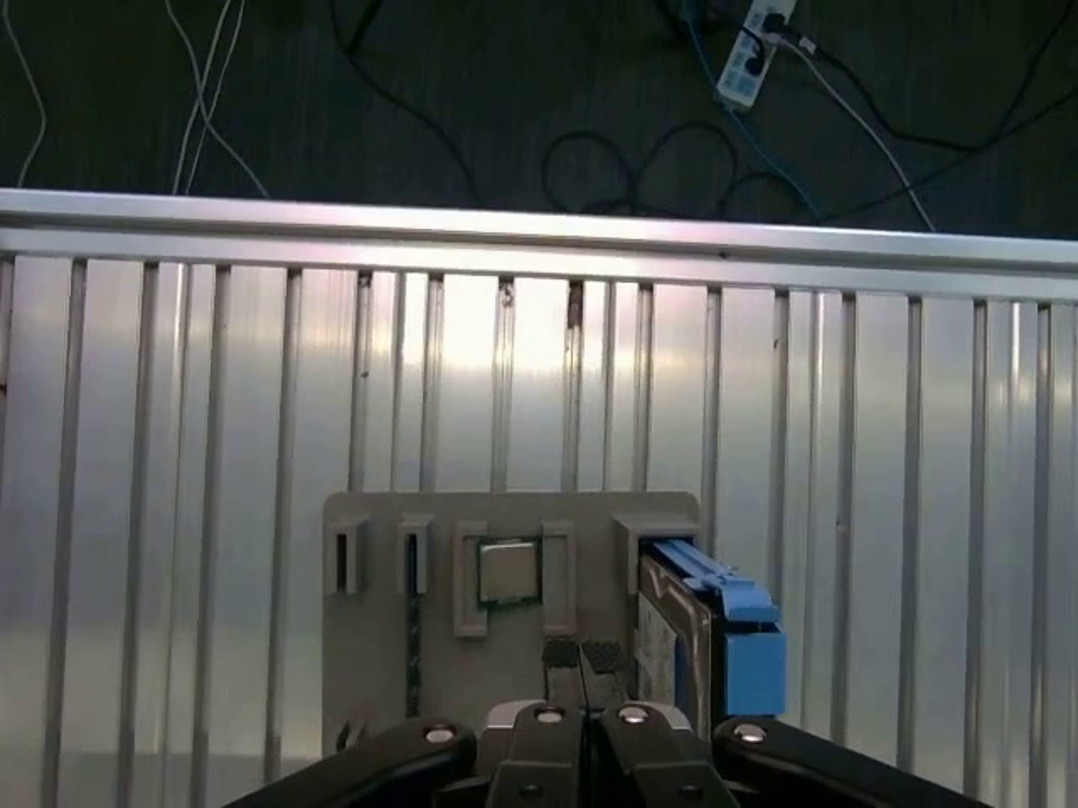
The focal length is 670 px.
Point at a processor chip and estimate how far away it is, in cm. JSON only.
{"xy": [506, 571], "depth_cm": 35.7}
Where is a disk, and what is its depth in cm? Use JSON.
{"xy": [715, 625], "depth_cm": 22.2}
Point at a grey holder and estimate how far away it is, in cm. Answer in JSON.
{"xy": [379, 672], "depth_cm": 36.2}
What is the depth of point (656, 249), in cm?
38.7
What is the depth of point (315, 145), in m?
1.215
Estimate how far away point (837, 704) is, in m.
0.380
